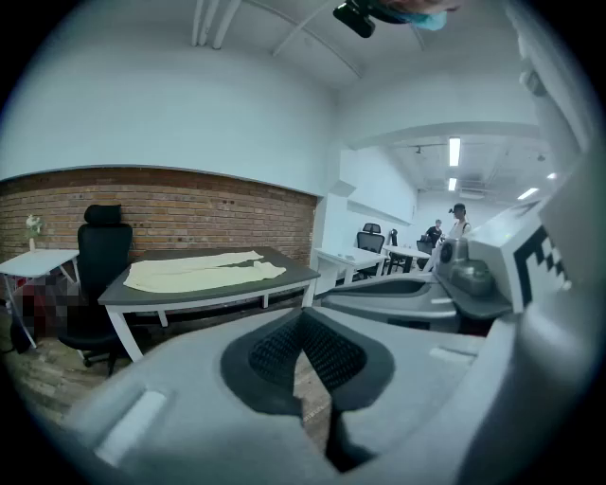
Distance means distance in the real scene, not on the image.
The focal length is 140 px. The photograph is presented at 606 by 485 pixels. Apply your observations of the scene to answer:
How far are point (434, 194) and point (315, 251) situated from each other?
6027mm

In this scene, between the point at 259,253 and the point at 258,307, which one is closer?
the point at 259,253

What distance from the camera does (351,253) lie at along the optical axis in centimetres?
171.0

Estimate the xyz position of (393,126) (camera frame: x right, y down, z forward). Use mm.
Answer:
(938, -1165, 1113)

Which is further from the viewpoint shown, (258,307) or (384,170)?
(384,170)

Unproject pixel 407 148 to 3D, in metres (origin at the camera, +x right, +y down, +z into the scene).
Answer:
(2.706, -2.339, 2.857)

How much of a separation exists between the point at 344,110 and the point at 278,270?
7.314 ft

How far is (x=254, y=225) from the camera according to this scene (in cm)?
144.3

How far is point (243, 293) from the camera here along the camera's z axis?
0.64 metres

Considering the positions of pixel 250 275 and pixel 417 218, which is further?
pixel 417 218

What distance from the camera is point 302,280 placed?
88.0 centimetres

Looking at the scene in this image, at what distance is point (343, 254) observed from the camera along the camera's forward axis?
1.58 metres

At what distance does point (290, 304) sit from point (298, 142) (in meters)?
2.04

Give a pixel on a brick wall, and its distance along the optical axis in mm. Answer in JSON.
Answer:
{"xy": [190, 213], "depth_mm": 1042}

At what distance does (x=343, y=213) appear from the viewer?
2.03 metres

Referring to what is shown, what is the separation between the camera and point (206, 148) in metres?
0.91

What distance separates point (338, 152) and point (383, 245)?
6.566 ft

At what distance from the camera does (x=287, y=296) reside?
1.91m
